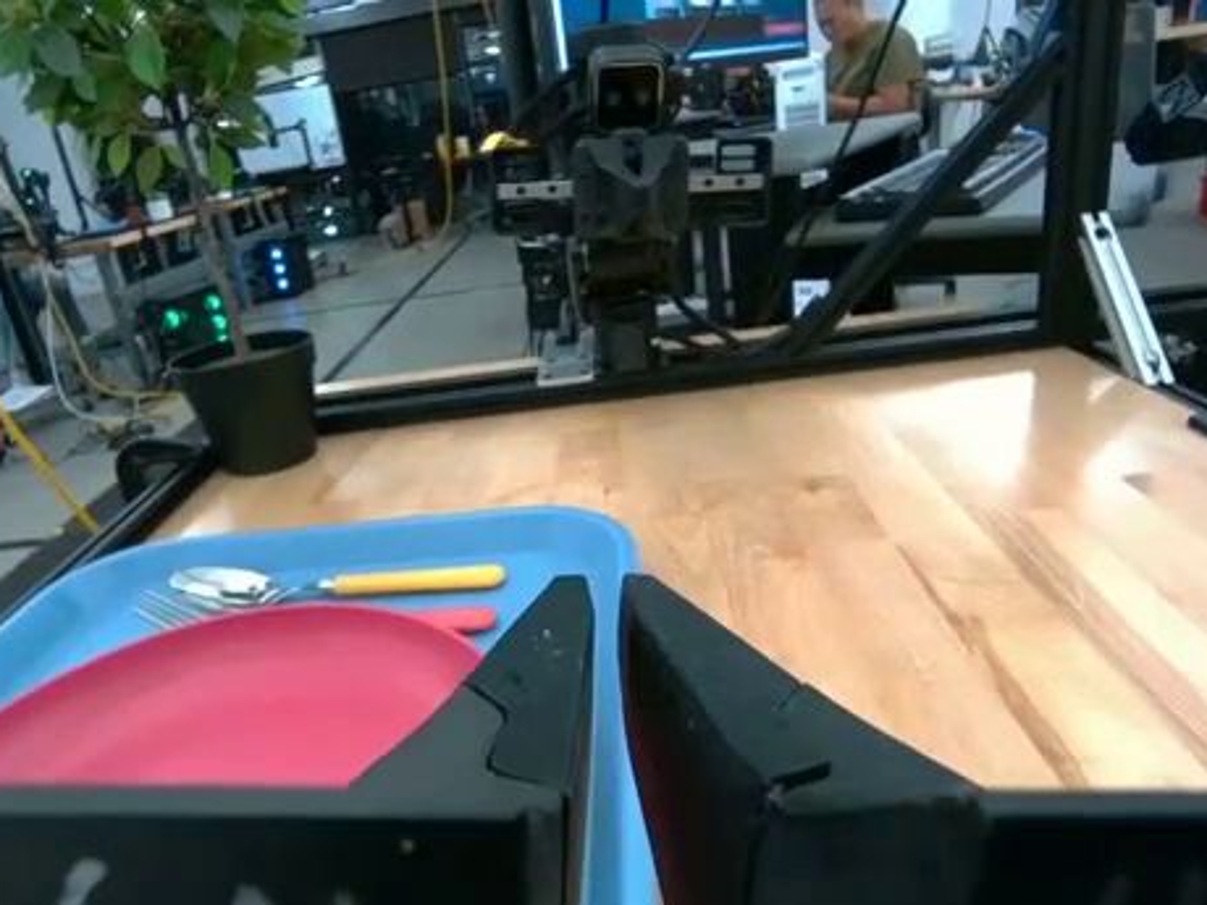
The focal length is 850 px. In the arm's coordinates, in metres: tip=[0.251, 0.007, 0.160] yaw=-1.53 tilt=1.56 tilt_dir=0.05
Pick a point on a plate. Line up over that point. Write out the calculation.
Plate: pixel (150, 722)
Going straight down, the gripper lands: below the image
Offset right in the image ~ -0.209 m
Offset up in the image ~ 0.228 m
Image right, in the arm's axes = (cos(yaw), sin(yaw)) = (cos(-1.53), sin(-1.53)) = (0.041, -0.999)
Image up, in the arm's axes = (-sin(yaw), cos(yaw)) = (0.999, 0.041)
Move = offset right * image right + offset up * image up = -0.209 * (0.041, -0.999) + 0.228 * (0.999, 0.041) = (0.219, 0.218) m
Target = tip + move = (0.251, 0.007) + (0.219, 0.218) = (0.470, 0.225) m
Distance to move = sqrt(0.219**2 + 0.218**2) = 0.309 m
Lined up before the move (within 0.02 m)? 0.309 >= 0.02, so no
